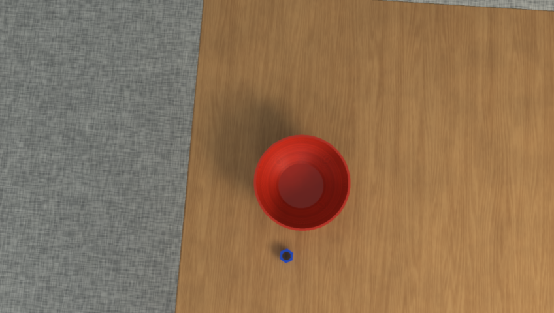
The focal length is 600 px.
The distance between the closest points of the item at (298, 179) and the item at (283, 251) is 0.045 metres.
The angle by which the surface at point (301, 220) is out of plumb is 37 degrees.
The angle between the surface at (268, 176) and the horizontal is 52 degrees.
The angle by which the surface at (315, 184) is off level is 0 degrees.
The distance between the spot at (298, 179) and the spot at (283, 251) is 0.112 metres.
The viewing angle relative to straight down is 9 degrees.
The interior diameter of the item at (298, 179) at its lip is 0.135 metres.
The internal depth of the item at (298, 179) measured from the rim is 0.047 metres.
